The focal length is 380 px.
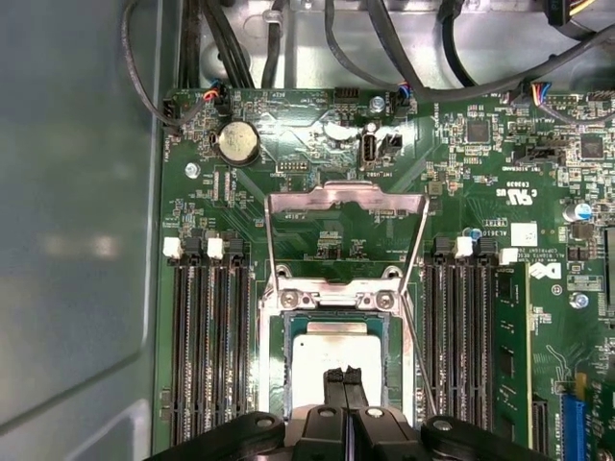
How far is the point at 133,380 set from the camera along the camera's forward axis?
6.80 inches

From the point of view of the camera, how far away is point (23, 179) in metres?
0.103

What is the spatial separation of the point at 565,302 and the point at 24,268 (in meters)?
0.226

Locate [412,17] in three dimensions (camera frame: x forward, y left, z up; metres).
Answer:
(0.213, -0.060, 0.124)

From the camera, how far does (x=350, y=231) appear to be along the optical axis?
19.2 cm

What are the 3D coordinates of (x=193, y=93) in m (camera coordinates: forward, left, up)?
(0.199, 0.059, 0.076)

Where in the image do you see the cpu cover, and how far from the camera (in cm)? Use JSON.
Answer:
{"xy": [346, 196], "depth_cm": 13.3}

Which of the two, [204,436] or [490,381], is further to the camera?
[490,381]

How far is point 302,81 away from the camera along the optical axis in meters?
0.213

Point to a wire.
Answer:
(420, 358)

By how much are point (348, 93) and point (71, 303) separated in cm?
15.4

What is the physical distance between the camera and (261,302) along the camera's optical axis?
189 millimetres

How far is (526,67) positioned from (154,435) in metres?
0.277

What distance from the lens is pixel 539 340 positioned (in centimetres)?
18.8

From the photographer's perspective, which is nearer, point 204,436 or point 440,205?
point 204,436

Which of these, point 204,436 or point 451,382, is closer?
point 204,436

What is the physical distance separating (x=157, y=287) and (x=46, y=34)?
4.59 inches

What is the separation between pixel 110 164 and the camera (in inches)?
5.92

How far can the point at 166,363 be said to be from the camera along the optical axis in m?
0.189
